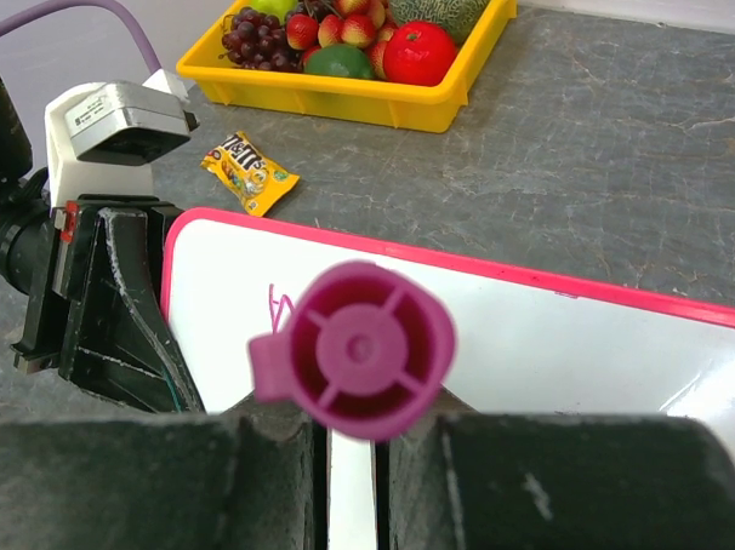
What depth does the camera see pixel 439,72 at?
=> Roughly 18.3 in.
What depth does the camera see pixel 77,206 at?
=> Roughly 8.4 in.
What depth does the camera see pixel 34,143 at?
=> Roughly 23.9 in.
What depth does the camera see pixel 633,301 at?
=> Roughly 6.2 in.
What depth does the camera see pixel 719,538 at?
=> Roughly 1.2 in.
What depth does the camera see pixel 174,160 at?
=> Roughly 23.2 in.
